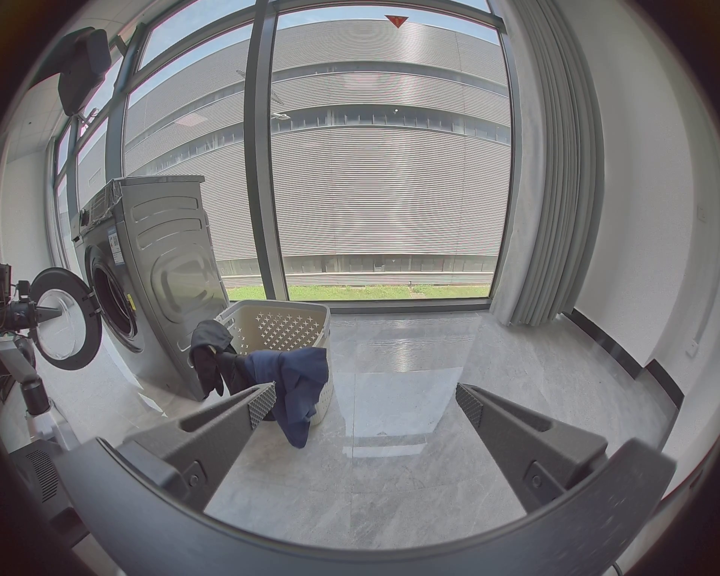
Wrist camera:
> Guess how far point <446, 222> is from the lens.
106.3 cm, roughly.
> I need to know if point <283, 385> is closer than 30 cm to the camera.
no
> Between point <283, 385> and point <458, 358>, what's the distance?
78.8 cm or so.
